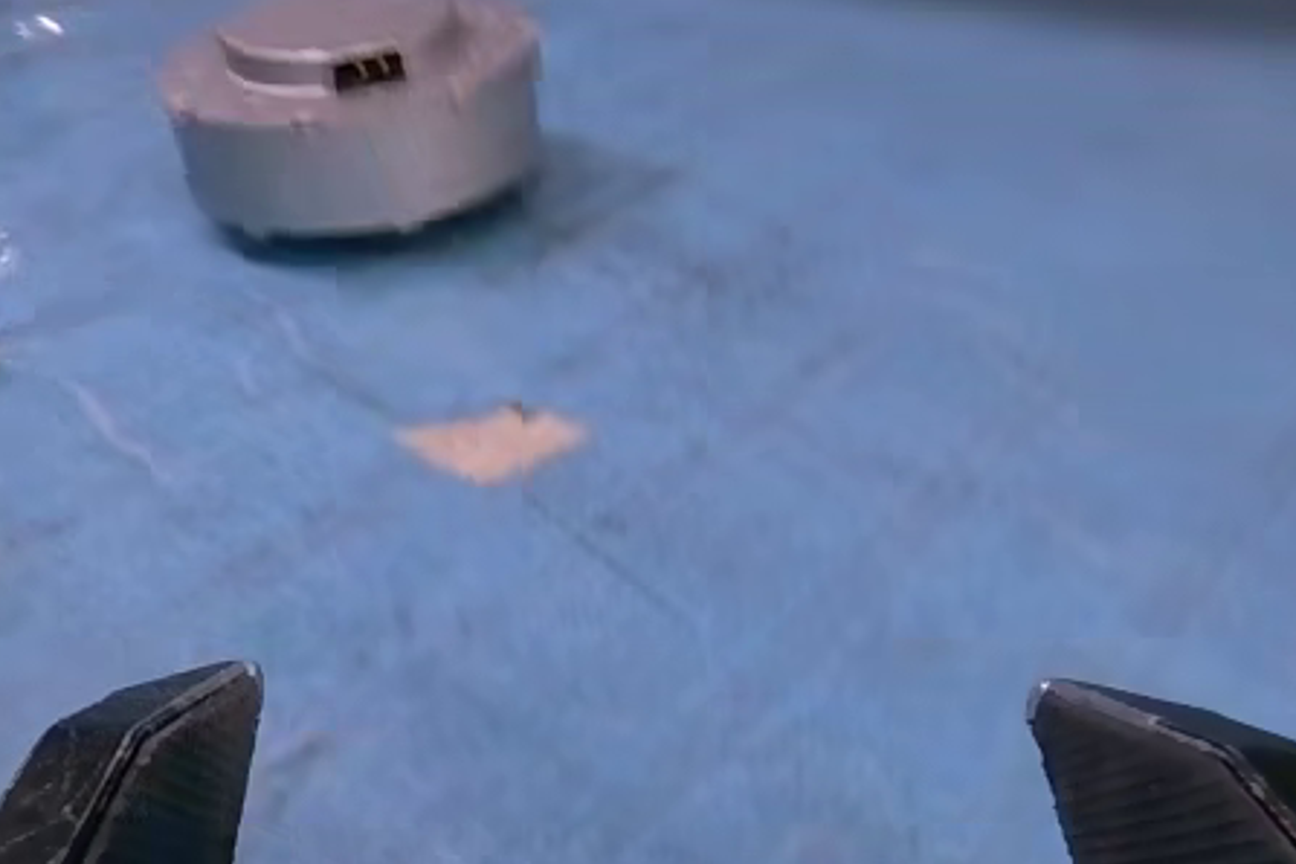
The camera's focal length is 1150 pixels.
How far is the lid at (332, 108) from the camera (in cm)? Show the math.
Real size ≈ 8.8 cm
Edge pixels: (170, 115), (535, 100)
Size in the image = sqrt((535 - 170)^2 + (115 - 100)^2) = 365 px
Depth = focal length * real size / size in the image = 1150 * 8.8 / 365 = 27.7 cm
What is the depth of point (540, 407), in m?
0.23
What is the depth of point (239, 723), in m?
0.10
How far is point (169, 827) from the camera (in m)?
0.08
